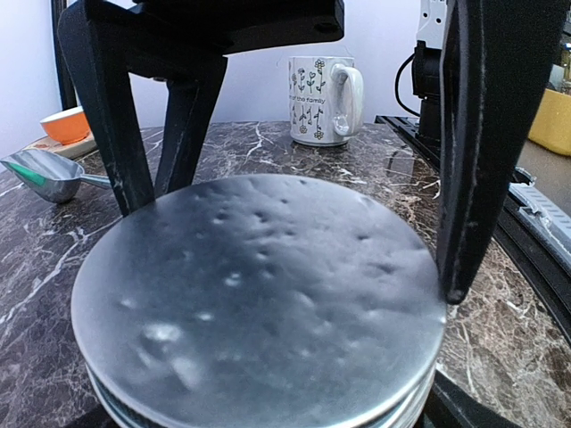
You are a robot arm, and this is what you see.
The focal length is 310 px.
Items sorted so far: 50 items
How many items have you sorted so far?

50 items

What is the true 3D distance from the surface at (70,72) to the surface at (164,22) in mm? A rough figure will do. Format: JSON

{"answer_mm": 36}

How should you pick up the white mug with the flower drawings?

Gently, by its handle.

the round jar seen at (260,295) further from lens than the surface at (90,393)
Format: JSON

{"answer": false}

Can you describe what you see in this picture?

Black gripper fingers are around a round object with a dented grey top, over a dark marbled surface with a mug, a scoop and an orange bowl behind it.

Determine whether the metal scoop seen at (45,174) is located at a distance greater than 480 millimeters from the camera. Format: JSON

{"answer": false}

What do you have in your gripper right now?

A round object with a dented, silver-grey top is between my black fingers.

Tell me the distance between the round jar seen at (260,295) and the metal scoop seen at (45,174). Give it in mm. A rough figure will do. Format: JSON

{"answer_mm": 328}

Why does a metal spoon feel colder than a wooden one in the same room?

Metal conducts heat away from your skin faster than wood does.

